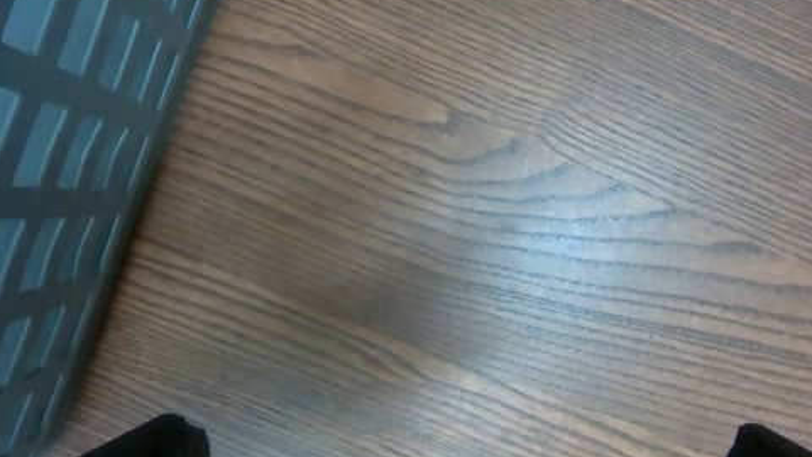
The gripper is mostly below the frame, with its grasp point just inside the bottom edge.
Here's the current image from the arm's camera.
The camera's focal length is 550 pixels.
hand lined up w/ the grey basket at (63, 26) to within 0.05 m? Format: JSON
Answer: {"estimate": false}
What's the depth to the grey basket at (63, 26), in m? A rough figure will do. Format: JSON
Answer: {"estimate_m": 0.15}
